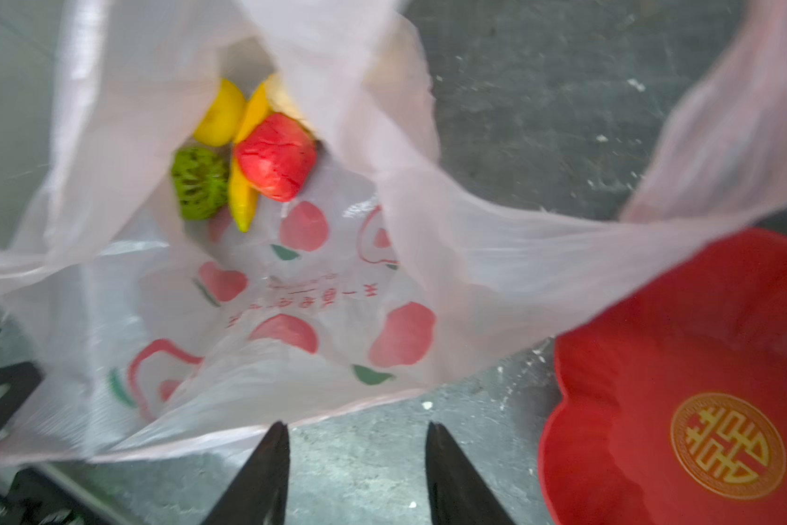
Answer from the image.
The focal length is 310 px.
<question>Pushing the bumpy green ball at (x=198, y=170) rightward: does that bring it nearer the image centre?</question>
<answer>yes</answer>
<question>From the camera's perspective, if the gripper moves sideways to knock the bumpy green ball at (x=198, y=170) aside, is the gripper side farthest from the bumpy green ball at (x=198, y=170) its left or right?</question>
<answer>right</answer>
